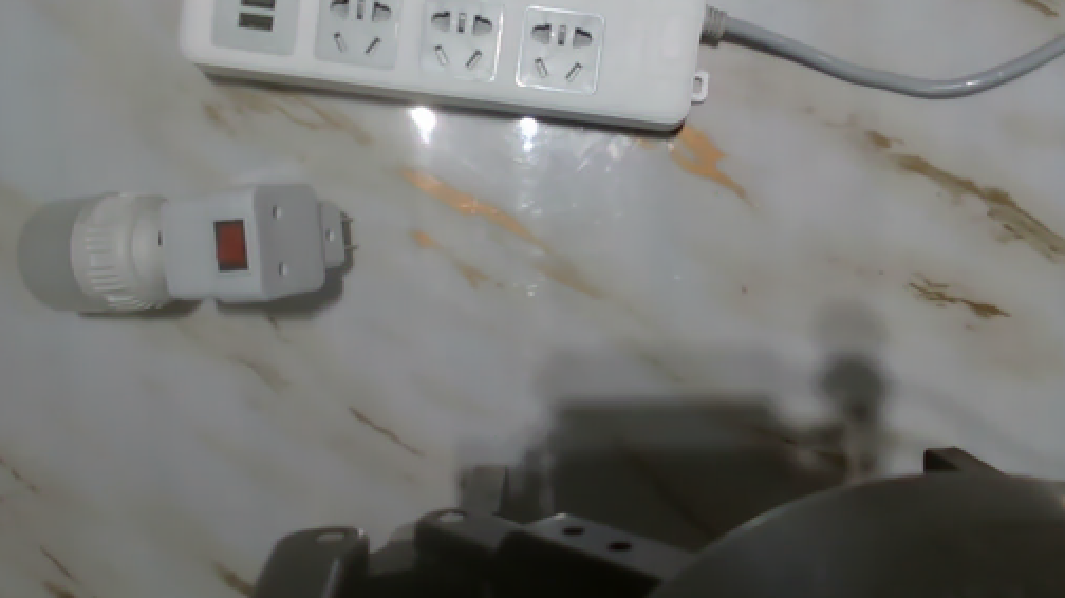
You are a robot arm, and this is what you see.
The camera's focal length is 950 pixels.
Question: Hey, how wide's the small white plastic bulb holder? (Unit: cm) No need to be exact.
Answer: 4 cm

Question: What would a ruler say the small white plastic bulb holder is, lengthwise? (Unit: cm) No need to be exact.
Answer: 13 cm

